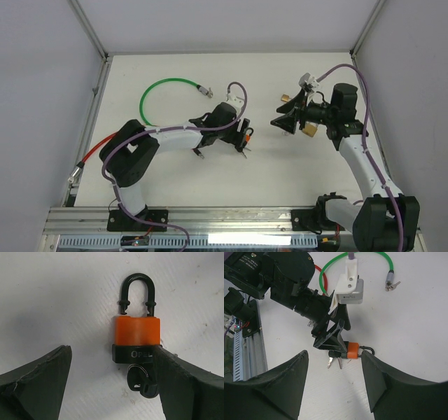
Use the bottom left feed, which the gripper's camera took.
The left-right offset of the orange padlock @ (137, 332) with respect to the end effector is 23 millimetres to the right.
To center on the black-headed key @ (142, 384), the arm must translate right.
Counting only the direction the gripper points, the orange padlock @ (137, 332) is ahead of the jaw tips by 14 millimetres.
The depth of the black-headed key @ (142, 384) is 157 millimetres.
